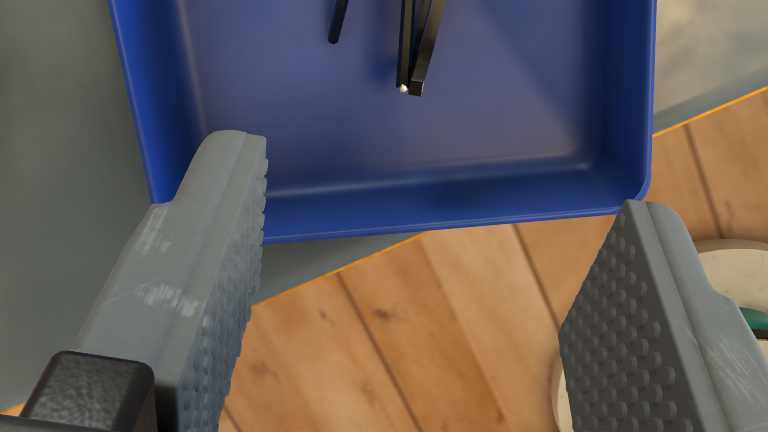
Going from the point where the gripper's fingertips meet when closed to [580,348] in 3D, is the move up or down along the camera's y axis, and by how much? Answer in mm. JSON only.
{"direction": "down", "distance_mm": 20}

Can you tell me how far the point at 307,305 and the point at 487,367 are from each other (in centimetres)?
33.9

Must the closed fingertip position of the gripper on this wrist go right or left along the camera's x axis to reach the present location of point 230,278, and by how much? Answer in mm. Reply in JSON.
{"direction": "left", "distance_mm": 31}

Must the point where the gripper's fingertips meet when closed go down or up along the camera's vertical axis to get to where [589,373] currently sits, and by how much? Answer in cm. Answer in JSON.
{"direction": "down", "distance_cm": 2.3}

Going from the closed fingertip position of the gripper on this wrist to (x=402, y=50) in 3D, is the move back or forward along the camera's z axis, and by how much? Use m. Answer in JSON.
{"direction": "forward", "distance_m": 0.091}

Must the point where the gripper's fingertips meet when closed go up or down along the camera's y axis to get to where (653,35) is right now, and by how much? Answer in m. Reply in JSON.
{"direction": "up", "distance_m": 0.062}

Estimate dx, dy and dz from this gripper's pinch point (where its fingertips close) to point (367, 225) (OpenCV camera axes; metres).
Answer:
(-0.014, -0.002, 0.107)

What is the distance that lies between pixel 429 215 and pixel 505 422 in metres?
1.101

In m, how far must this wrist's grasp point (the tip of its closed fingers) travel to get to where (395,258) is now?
1.021

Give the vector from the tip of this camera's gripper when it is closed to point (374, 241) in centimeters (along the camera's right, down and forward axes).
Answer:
(-1.2, 0.5, 15.2)

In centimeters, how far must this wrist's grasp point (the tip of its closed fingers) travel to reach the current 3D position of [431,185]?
13.6

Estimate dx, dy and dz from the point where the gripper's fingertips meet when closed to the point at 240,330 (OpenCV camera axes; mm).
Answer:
(-34, 15, -11)

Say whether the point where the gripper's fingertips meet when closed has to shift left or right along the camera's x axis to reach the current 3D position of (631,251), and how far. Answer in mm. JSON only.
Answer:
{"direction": "right", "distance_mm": 33}

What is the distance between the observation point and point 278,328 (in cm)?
119.4

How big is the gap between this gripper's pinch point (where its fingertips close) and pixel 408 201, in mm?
124

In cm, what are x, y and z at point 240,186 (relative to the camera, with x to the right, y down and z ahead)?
(-2.2, -0.5, 10.5)

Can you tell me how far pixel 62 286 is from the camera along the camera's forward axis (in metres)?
0.290

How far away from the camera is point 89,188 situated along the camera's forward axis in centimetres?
27.6

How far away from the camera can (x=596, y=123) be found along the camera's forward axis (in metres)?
0.260

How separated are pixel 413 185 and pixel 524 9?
7.7 cm
